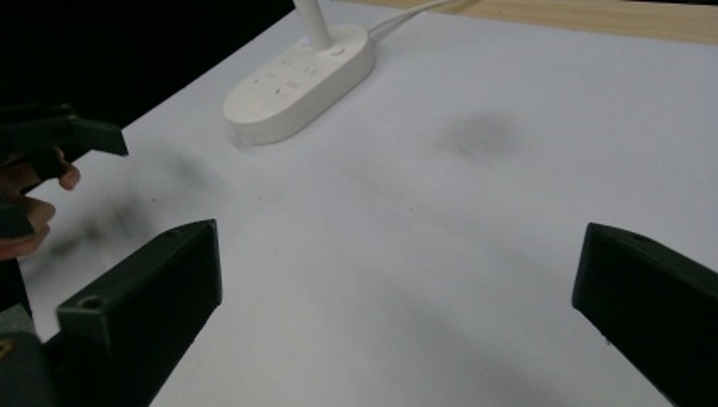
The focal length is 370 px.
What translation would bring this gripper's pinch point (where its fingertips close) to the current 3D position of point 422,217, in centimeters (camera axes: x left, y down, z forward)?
(-3.6, 0.1, 14.4)

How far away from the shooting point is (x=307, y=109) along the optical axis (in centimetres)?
35.9

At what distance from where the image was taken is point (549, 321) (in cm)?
19.2

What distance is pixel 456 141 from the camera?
0.958ft

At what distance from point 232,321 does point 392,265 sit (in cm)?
11.5

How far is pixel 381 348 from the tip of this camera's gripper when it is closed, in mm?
122

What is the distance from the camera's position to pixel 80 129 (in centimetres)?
29.0

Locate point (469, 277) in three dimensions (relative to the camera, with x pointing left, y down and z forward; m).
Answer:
(-0.067, 0.043, 0.219)

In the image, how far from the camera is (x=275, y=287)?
0.843 feet

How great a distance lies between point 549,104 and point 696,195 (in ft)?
0.381

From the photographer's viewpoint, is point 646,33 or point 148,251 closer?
point 148,251

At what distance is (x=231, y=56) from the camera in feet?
1.744

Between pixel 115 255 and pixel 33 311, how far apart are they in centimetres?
8.0

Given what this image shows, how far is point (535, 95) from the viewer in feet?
0.975

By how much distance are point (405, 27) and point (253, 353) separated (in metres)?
0.386

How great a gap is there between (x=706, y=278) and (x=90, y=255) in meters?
0.420

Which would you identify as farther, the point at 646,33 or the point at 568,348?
the point at 646,33

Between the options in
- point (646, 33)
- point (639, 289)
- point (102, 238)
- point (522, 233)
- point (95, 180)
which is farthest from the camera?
point (95, 180)

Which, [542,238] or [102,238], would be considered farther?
[102,238]

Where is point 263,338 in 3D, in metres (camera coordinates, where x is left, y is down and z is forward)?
(0.061, 0.086, 0.236)

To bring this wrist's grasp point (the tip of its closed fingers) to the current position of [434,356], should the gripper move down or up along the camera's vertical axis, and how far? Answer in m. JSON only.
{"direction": "down", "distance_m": 0.074}

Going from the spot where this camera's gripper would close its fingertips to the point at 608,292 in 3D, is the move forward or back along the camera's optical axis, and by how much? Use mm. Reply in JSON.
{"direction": "back", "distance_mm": 31}

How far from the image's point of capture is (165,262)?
0.237ft

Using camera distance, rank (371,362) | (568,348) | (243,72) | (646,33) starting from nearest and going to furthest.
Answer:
(568,348)
(371,362)
(646,33)
(243,72)

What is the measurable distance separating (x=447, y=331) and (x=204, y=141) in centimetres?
33.1

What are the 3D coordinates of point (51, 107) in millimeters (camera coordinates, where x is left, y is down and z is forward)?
(253, -80, 301)

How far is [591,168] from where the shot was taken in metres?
0.240
